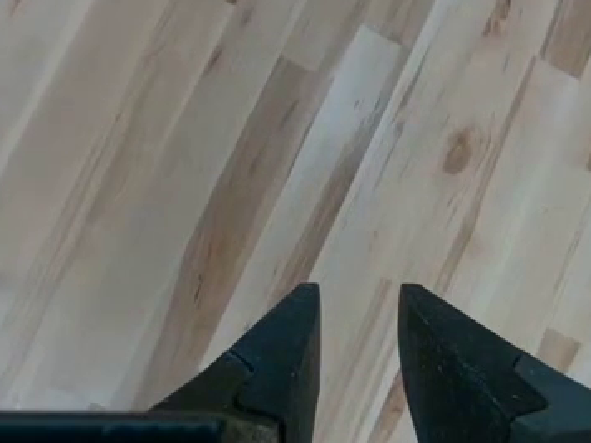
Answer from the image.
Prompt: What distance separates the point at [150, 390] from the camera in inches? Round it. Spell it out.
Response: fifteen inches

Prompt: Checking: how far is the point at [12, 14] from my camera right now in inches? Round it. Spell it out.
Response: fifteen inches

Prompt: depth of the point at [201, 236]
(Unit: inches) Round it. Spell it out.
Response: fifteen inches

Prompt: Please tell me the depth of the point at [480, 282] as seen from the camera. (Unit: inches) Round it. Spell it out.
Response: sixteen inches

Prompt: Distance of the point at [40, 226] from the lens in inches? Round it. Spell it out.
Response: fifteen inches

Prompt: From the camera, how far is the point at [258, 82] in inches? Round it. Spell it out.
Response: fifteen inches

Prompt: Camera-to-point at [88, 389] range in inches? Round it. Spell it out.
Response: fifteen inches

